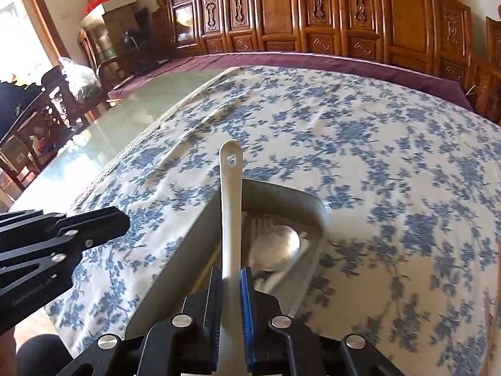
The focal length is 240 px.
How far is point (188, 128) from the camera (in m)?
0.47
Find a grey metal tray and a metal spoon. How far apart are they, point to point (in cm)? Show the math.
Grey metal tray: pixel (300, 210), depth ≈ 24.4 cm
Metal spoon: pixel (276, 245), depth ≈ 23.7 cm
Gap across the image ≈ 4.5 cm
Depth gap = 24.4 - 23.7 = 0.7 cm
Total distance = sqrt(gap across the image^2 + depth gap^2) = sqrt(4.5^2 + 0.7^2) = 4.6 cm
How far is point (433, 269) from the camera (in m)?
0.19
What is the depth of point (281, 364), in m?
0.07
